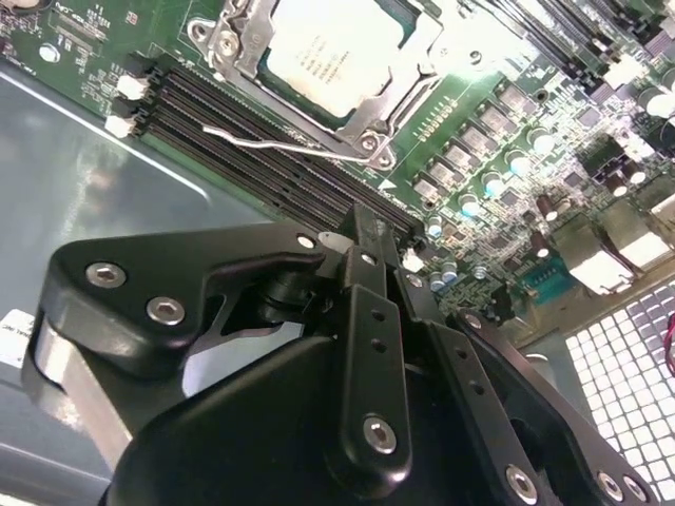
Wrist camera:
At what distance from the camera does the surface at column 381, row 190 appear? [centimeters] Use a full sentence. Measured from the camera, the surface at column 381, row 190 is 20.5 centimeters away.
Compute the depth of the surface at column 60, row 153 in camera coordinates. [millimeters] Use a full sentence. The surface at column 60, row 153 has a depth from the camera of 177 millimeters.
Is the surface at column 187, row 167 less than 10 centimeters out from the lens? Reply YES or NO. NO
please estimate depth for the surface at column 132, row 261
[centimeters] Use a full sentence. Along the camera's viewing axis, the surface at column 132, row 261 is 7.8 centimeters out.
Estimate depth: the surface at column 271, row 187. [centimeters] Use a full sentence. The camera sees the surface at column 271, row 187 at a depth of 20.9 centimeters.
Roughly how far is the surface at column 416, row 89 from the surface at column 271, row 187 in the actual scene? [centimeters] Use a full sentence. distance from the surface at column 416, row 89 to the surface at column 271, row 187 is roughly 8.4 centimeters
